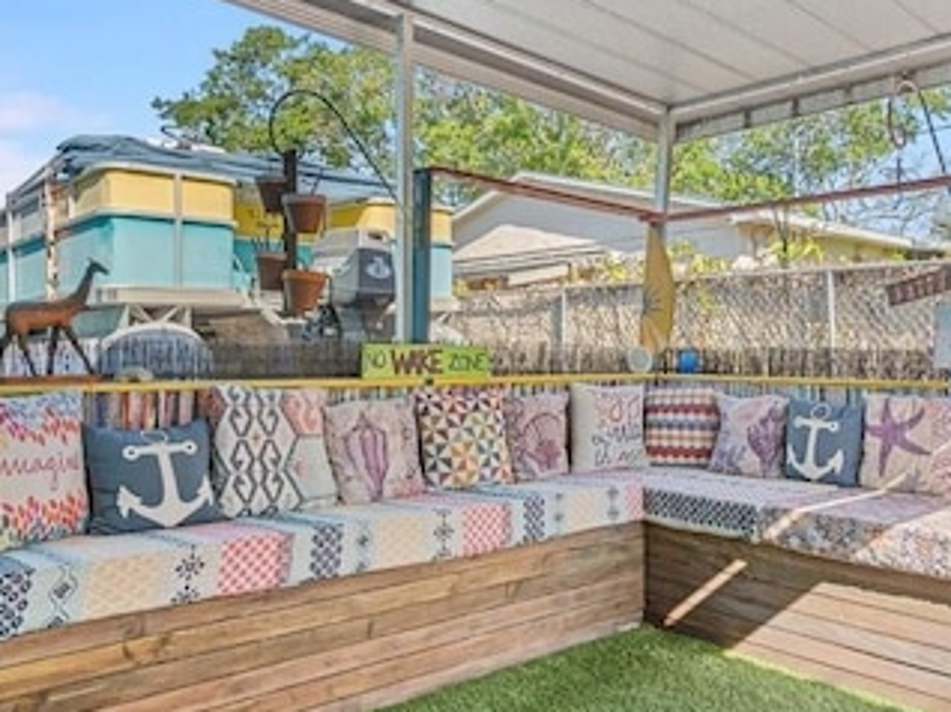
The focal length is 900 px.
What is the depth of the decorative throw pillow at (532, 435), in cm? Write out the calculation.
Edges: (536, 390), (536, 480)
Real span ≈ 37.7 cm
Span in pixels = 480 - 390 = 90 px
Distance = focal length * real span / span in pixels = 900 * 37.7 / 90 = 377.0 cm
